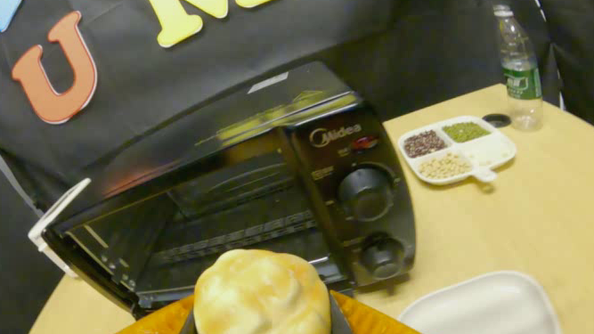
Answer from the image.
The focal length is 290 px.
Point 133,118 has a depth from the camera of fifty-eight centimetres.
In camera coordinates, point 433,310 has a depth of twenty-one centimetres.
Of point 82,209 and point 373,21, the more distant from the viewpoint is point 373,21.
